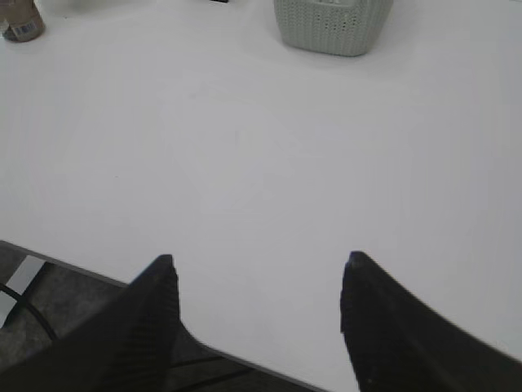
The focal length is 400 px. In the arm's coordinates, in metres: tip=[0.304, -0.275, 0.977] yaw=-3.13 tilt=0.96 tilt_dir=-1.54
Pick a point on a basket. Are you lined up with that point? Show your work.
Basket: pixel (330, 23)
Spot straight below the gripper: (262, 356)
Error right in the image ≈ 0.088 m
Error up in the image ≈ 0.364 m
Image right, in the arm's axes = (cos(yaw), sin(yaw)) = (cos(-3.13), sin(-3.13)) = (-1.000, -0.012)
Image up, in the arm's axes = (-sin(yaw), cos(yaw)) = (0.012, -1.000)
Move = error right × image right + error up × image up = 0.088 × (-1.000, -0.012) + 0.364 × (0.012, -1.000) = (-0.084, -0.365) m
Target = tip + move = (0.304, -0.275) + (-0.084, -0.365) = (0.220, -0.640) m
Distance to move = √((-0.084)² + (-0.365)²) = 0.375 m
Lined up (within 0.02 m)? 0.375 ≥ 0.02, so no
